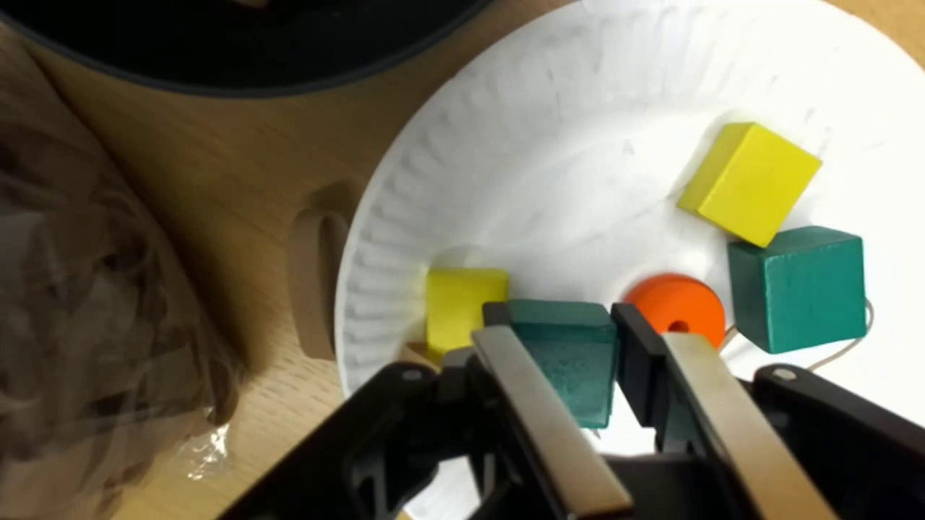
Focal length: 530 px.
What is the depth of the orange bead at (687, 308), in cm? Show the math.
Actual span ~ 3.4 cm
Edge pixels: (628, 291), (725, 319)
Apparent span = sqrt((725 - 628)**2 + (319 - 291)**2) = 101 px
Distance = focal length * actual span / apparent span = 530 * 3.4 / 101 = 17.8 cm
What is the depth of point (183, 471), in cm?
21.1
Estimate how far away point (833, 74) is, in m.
0.163
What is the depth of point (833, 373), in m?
0.199
